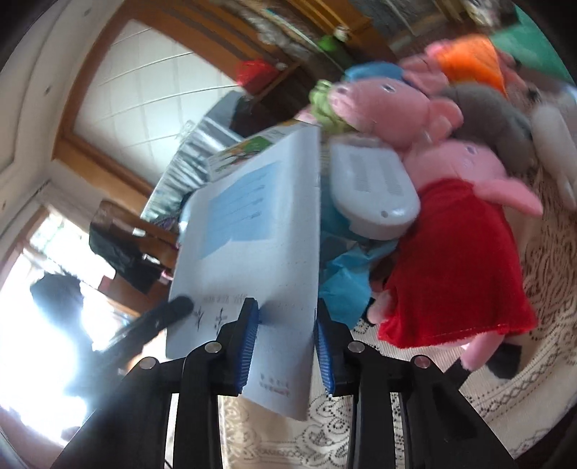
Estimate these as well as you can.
Input: Find the depth of the surface at (119,171).
Output: About 191.0 centimetres from the camera.
Input: Is the pig plush located at (458,253) more than 16 centimetres from where the picture was taken?
Output: no
Input: Range to the surface at (302,230)?
Output: 13.2 centimetres, roughly.
Input: How far away does the surface at (369,265) sit from the point where this was shot?
Output: It's 13.4 centimetres away.
Input: Please estimate how far the pig plush located at (458,253) lies from the surface at (368,270).
Output: approx 5.8 centimetres
